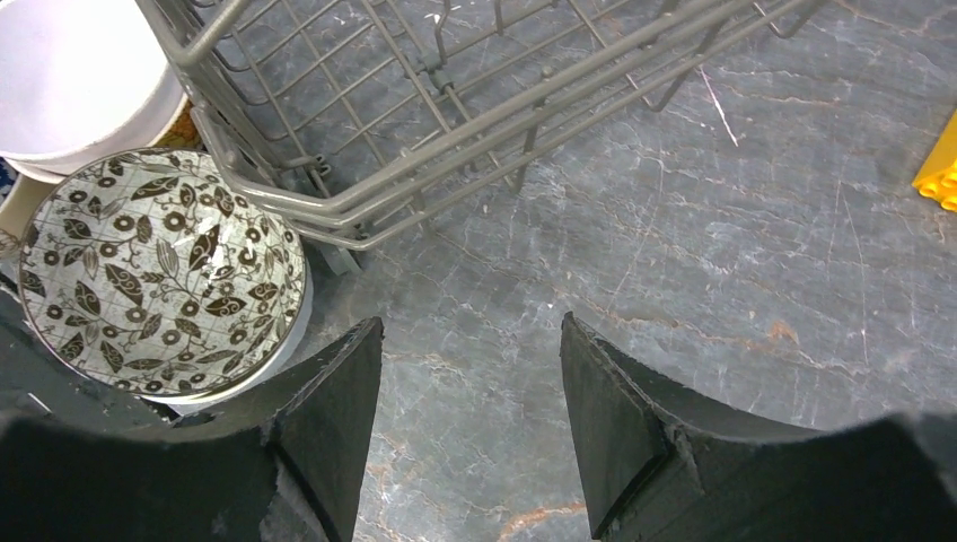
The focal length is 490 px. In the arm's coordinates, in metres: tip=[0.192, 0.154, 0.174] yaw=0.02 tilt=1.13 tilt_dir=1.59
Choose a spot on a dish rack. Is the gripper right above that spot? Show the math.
Dish rack: pixel (321, 79)
Spot straight below the gripper: (474, 363)
Gap right in the picture ≈ -0.113 m
Gap up in the picture ≈ 0.206 m
Picture right, in the arm's axes = (cos(yaw), sin(yaw)) = (cos(0.02), sin(0.02)) = (1.000, 0.020)
Picture up, in the arm's axes = (-sin(yaw), cos(yaw)) = (-0.020, 1.000)
Move = gap right × picture right + gap up × picture up = -0.113 × (1.000, 0.020) + 0.206 × (-0.020, 1.000) = (-0.117, 0.204) m
Goal = tip + move = (0.192, 0.154) + (-0.117, 0.204) = (0.075, 0.358) m
Distance to move = √((-0.117)² + 0.204²) = 0.235 m
Lined up (within 0.02 m)? 0.235 ≥ 0.02, so no
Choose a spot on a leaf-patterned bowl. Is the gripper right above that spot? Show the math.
Leaf-patterned bowl: pixel (164, 265)
Spot straight below the gripper: (474, 363)
Gap right in the picture ≈ -0.169 m
Gap up in the picture ≈ 0.048 m
Picture right, in the arm's axes = (cos(yaw), sin(yaw)) = (cos(0.02), sin(0.02)) = (1.000, 0.020)
Picture up, in the arm's axes = (-sin(yaw), cos(yaw)) = (-0.020, 1.000)
Move = gap right × picture right + gap up × picture up = -0.169 × (1.000, 0.020) + 0.048 × (-0.020, 1.000) = (-0.170, 0.045) m
Goal = tip + move = (0.192, 0.154) + (-0.170, 0.045) = (0.022, 0.199) m
Distance to move = √((-0.170)² + 0.045²) = 0.176 m
Lined up (within 0.02 m)? 0.176 ≥ 0.02, so no
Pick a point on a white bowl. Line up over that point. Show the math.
White bowl: pixel (90, 90)
Spot straight below the gripper: (474, 363)
Gap right in the picture ≈ -0.225 m
Gap up in the picture ≈ 0.154 m
Picture right, in the arm's axes = (cos(yaw), sin(yaw)) = (cos(0.02), sin(0.02)) = (1.000, 0.020)
Picture up, in the arm's axes = (-sin(yaw), cos(yaw)) = (-0.020, 1.000)
Move = gap right × picture right + gap up × picture up = -0.225 × (1.000, 0.020) + 0.154 × (-0.020, 1.000) = (-0.228, 0.149) m
Goal = tip + move = (0.192, 0.154) + (-0.228, 0.149) = (-0.036, 0.303) m
Distance to move = √((-0.228)² + 0.149²) = 0.272 m
Lined up already (within 0.02 m)? 0.272 ≥ 0.02, so no
